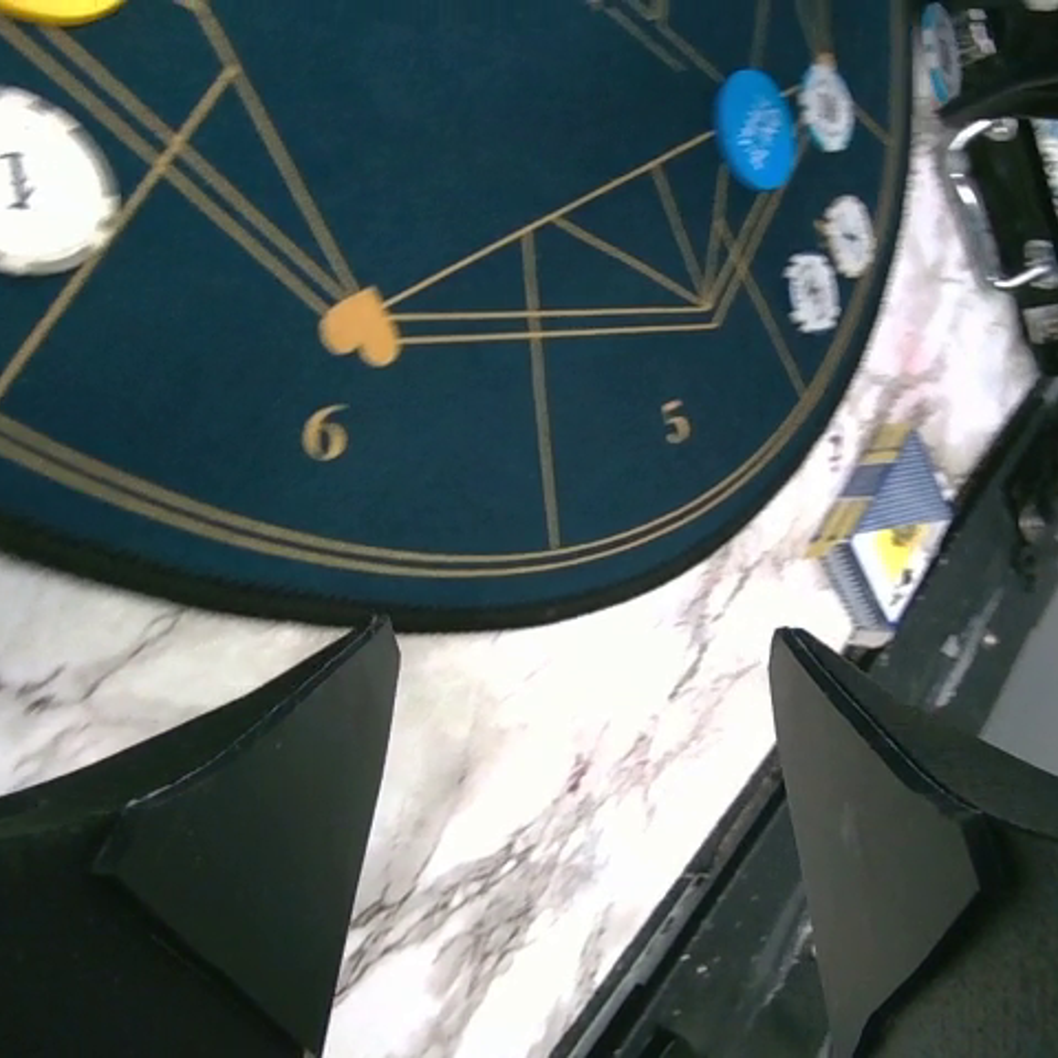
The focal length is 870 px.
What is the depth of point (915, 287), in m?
0.498
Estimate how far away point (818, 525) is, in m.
0.430
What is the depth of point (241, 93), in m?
0.228
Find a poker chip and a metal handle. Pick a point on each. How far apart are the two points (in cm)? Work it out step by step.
Poker chip: pixel (12, 186), depth ≈ 18.9 cm
Metal handle: pixel (1041, 265), depth ≈ 55.3 cm
Gap in the image plane ≈ 41.8 cm
Depth gap = 55.3 − 18.9 = 36.4 cm
Distance = √(gap in the image plane² + depth gap²) = √(41.8² + 36.4²) = 55.4 cm
